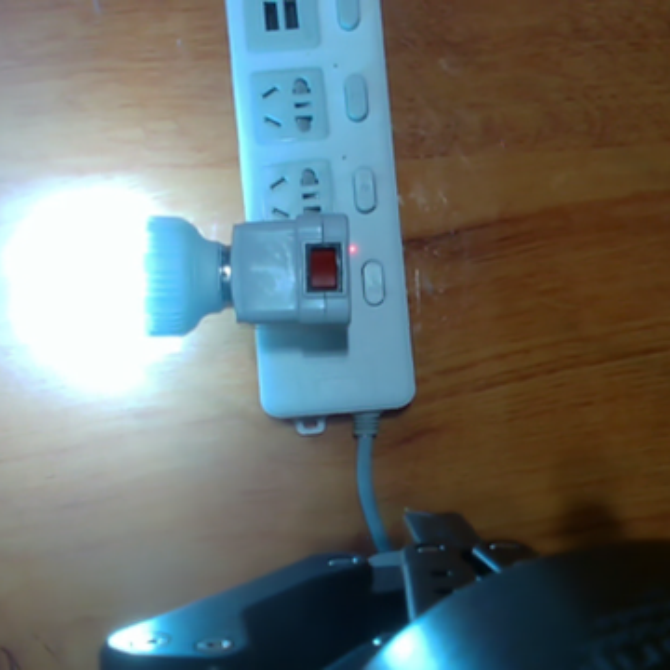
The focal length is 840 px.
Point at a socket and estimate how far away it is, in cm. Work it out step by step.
Location: (285, 90)
Edge pixels: (286, 69), (292, 140)
Size in pixels = sqrt((292 - 286)^2 + (140 - 69)^2) = 71 px
Actual size: about 3.2 cm
Distance from the camera = focal length * actual size / size in pixels = 840 * 3.2 / 71 = 37.9 cm
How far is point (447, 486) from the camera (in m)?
0.40
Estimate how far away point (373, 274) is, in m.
0.38
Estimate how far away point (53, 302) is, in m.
0.41
